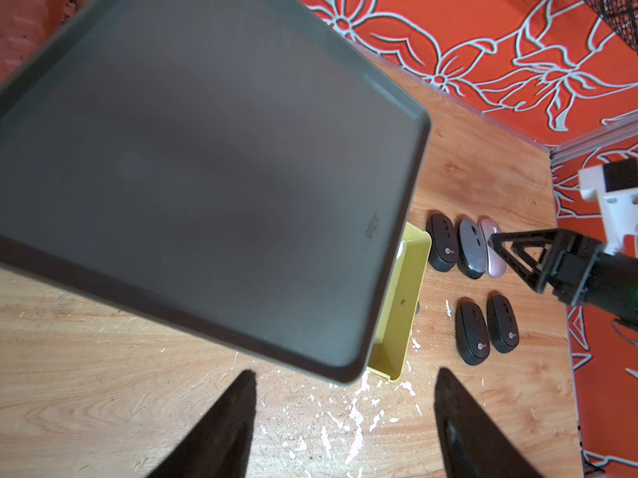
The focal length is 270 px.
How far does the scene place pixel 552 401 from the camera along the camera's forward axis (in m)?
0.518

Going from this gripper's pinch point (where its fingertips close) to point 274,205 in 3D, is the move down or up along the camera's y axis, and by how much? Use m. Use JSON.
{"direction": "up", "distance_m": 0.067}

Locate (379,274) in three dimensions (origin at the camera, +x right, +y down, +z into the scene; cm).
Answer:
(4.2, 2.2, 17.7)

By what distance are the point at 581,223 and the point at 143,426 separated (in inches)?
37.71

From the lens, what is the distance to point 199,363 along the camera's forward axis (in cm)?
31.8

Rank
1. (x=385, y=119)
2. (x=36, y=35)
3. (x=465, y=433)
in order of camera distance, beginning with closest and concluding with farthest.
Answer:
(x=465, y=433) < (x=385, y=119) < (x=36, y=35)

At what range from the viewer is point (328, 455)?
1.150 ft

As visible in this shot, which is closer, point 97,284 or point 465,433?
point 465,433

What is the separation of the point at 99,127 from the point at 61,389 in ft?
0.876

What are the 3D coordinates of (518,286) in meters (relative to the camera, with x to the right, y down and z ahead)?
(0.430, 0.096, 0.538)

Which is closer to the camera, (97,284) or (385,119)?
(97,284)

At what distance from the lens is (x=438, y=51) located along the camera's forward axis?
0.488m

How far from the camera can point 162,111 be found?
14.6 centimetres

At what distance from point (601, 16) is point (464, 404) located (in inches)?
17.19

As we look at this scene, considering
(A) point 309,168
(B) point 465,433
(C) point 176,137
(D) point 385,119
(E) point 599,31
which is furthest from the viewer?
(E) point 599,31

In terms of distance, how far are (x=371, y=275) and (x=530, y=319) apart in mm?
571

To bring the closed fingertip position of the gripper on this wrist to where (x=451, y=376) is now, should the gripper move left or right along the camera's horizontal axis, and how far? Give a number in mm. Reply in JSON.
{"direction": "right", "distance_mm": 34}

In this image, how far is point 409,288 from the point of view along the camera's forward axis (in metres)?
0.393

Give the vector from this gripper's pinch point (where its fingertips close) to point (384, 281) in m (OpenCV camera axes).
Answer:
(0.034, -0.022, 0.077)

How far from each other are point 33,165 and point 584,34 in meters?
0.715

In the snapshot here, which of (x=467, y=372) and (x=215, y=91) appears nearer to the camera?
(x=215, y=91)

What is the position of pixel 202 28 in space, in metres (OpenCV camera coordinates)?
(-0.066, -0.114, 0.159)

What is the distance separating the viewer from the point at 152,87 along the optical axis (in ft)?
0.478

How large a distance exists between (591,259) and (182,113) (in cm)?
38.2

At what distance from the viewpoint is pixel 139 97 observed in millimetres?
143

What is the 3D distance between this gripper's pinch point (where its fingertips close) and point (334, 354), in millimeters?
63

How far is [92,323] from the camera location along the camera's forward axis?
0.292 meters
